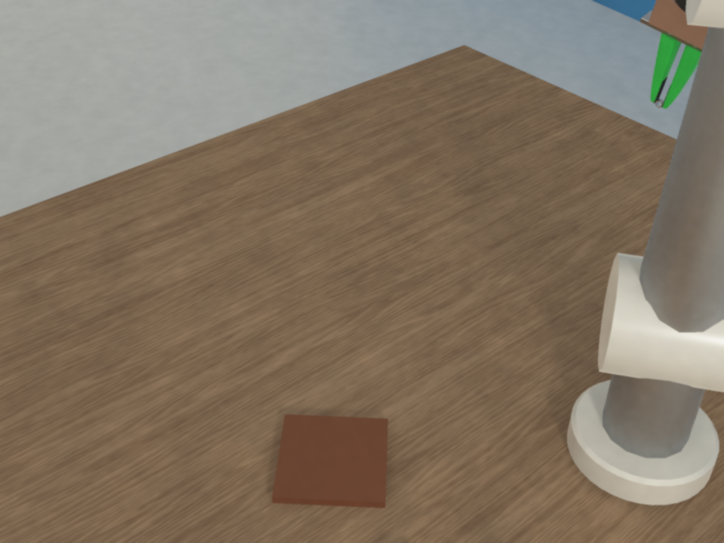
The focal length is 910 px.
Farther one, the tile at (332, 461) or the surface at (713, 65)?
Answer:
the tile at (332, 461)
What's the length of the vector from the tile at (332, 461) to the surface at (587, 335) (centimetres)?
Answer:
35 centimetres
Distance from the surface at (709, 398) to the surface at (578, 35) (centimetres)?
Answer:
300 centimetres
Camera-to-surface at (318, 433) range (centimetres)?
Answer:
91 centimetres
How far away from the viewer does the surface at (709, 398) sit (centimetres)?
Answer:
96 centimetres
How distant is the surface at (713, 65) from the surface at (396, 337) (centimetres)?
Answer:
52 centimetres
